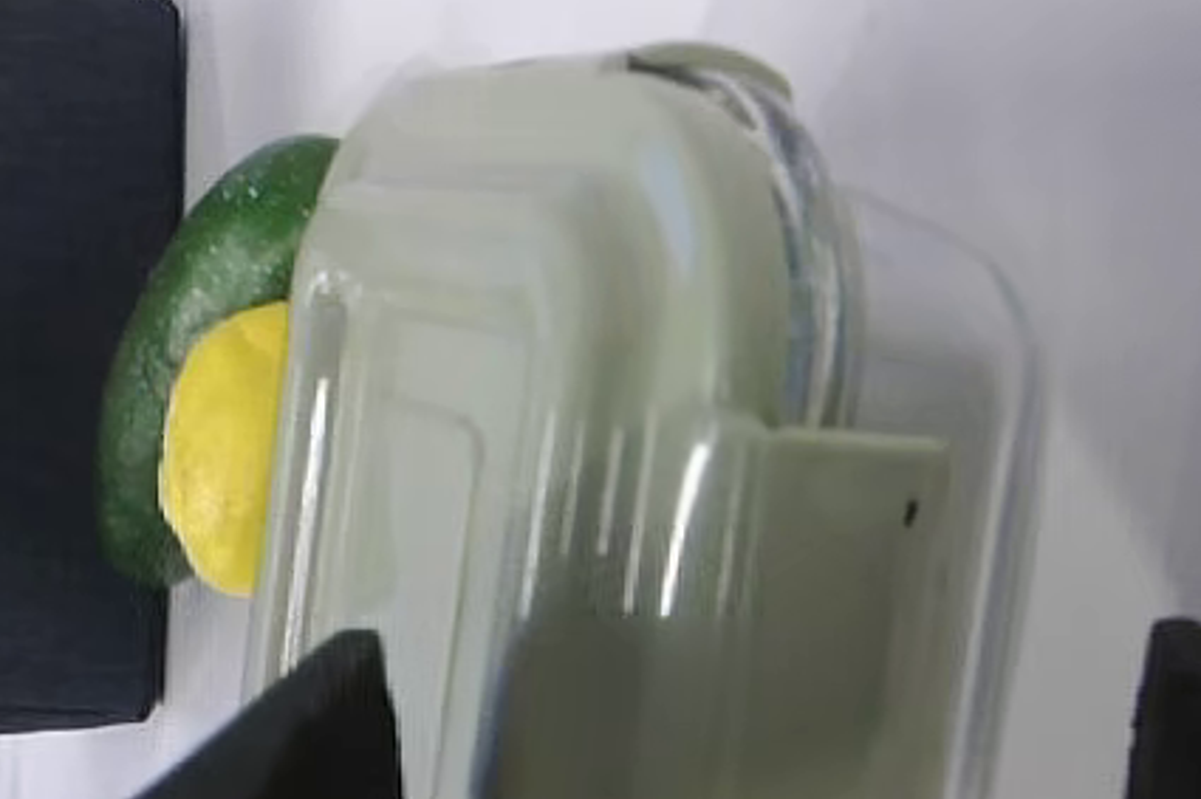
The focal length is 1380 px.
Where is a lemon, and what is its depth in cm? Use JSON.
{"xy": [227, 393], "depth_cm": 26.6}
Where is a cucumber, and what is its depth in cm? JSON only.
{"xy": [233, 252], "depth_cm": 29.1}
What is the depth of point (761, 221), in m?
0.12
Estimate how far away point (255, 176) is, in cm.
29.0
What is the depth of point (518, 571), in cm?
12.7
